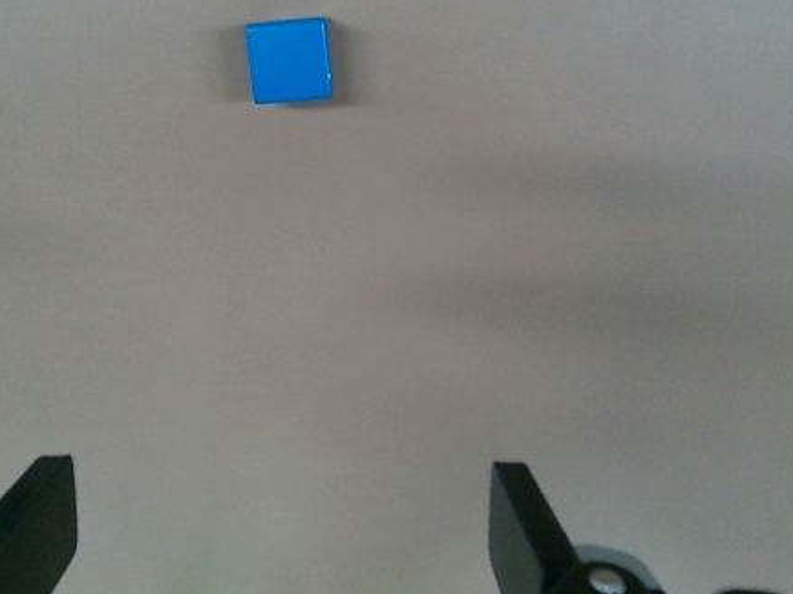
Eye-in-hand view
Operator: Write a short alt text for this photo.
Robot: Blue cube on a plain surface beyond gripper jaws
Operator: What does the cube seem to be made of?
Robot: It looks like smooth, slightly shiny plastic or painted material.
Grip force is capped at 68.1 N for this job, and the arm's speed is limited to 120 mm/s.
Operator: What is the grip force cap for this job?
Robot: The grip force is capped at 68.1 N.
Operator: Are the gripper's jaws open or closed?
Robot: Open
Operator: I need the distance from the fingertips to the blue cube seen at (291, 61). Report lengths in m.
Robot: 0.319 m.
